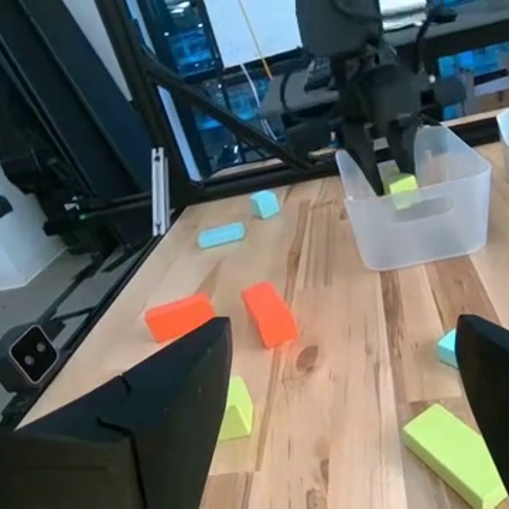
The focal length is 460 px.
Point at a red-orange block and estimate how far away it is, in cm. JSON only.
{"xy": [176, 318], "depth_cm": 44.0}
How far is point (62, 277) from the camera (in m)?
2.827
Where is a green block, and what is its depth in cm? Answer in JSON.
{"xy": [443, 440], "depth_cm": 26.1}
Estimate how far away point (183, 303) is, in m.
0.441
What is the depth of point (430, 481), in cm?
25.7
